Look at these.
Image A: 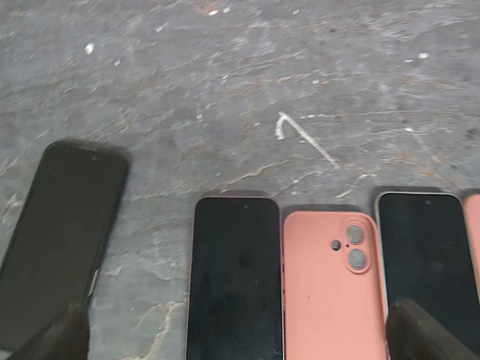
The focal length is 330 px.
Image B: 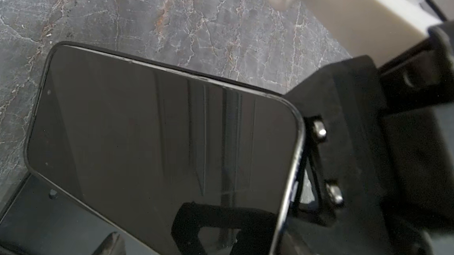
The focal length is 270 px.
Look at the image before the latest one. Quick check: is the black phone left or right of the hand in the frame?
right
